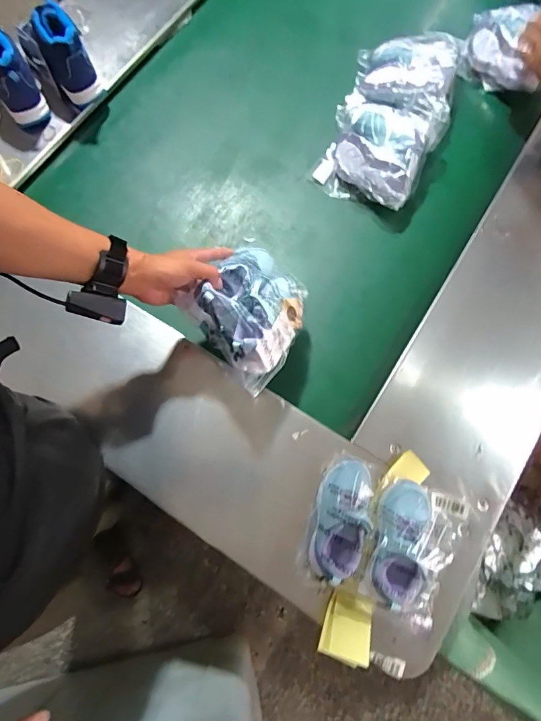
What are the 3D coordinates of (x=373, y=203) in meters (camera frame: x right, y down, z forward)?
(0.202, -0.307, 0.796)

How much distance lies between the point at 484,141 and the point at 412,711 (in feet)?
4.901

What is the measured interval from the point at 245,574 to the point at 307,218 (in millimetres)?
1092

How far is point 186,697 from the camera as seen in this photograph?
2.670 ft

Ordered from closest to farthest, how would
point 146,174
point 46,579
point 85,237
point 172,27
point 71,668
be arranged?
point 46,579, point 85,237, point 146,174, point 172,27, point 71,668

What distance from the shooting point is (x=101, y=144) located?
819 millimetres

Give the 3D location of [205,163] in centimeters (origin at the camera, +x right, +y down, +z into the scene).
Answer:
(-13.7, -41.6, 85.0)

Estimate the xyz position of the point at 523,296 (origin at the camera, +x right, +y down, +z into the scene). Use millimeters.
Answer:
(492, -124, 798)

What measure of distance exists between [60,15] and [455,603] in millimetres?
1159

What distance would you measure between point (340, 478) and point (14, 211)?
20.93 inches

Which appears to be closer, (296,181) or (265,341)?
(265,341)

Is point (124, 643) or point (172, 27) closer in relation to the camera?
point (172, 27)

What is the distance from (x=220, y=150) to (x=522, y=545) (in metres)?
1.198

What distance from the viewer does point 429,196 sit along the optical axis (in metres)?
0.820

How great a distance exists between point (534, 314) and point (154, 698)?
1081 mm

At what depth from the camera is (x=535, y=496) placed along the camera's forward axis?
1.049m

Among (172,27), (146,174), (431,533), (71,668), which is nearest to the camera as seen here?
(431,533)

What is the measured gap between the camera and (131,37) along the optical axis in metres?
0.882

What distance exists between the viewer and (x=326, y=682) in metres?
1.186

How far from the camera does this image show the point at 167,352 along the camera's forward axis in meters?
0.694

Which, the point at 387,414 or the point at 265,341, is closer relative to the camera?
the point at 265,341

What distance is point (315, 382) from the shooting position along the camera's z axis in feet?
2.335

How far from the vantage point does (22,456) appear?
0.404m
